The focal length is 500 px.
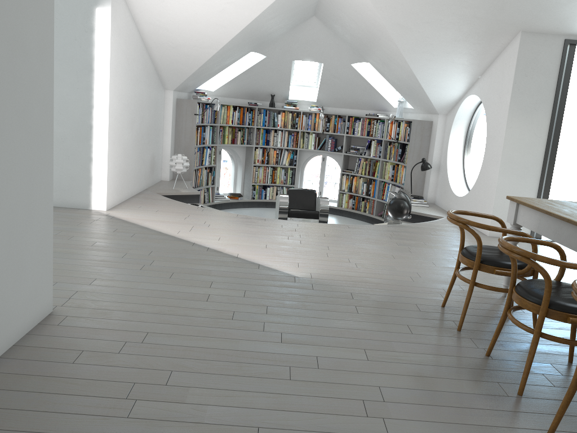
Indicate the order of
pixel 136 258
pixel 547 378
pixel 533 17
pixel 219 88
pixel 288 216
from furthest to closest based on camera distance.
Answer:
pixel 219 88, pixel 288 216, pixel 533 17, pixel 136 258, pixel 547 378

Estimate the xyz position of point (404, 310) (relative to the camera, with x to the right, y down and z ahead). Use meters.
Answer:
(0.81, 0.76, 3.49)

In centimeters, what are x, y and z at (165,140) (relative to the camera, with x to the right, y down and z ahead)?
(-202, -101, 819)

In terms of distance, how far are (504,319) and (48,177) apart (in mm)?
2684

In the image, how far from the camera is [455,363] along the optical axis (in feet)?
9.12

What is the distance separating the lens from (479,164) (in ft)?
67.7

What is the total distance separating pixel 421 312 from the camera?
350 centimetres

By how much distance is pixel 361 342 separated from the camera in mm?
2937

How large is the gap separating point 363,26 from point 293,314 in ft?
15.1

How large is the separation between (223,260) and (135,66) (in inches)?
133

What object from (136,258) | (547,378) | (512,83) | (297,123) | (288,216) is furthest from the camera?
(297,123)

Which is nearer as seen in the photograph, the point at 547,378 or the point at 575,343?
the point at 575,343

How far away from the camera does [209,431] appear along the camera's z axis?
2.01m

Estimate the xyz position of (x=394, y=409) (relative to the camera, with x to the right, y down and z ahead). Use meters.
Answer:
(0.49, 0.95, 2.28)

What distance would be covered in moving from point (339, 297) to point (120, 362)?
5.48 ft

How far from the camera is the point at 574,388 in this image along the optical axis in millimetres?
2091

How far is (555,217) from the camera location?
3.29 metres

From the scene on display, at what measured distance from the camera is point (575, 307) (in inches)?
95.6

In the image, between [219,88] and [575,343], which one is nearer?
[575,343]

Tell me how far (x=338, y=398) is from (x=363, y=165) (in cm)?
777

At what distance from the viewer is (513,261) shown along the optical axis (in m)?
2.78

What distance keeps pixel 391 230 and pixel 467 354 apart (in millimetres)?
3199

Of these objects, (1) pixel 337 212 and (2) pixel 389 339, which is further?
(1) pixel 337 212
